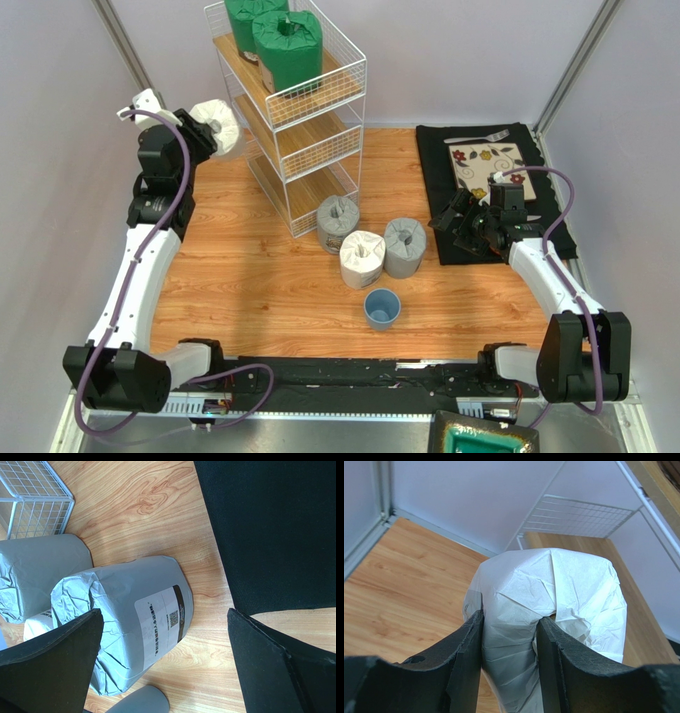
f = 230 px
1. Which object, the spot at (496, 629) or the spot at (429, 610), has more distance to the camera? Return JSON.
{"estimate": "spot at (429, 610)"}
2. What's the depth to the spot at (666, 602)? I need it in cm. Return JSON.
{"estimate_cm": 64.0}
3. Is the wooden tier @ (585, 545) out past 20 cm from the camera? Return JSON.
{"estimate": true}
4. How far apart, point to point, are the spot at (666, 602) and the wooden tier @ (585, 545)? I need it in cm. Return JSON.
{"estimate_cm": 42.3}
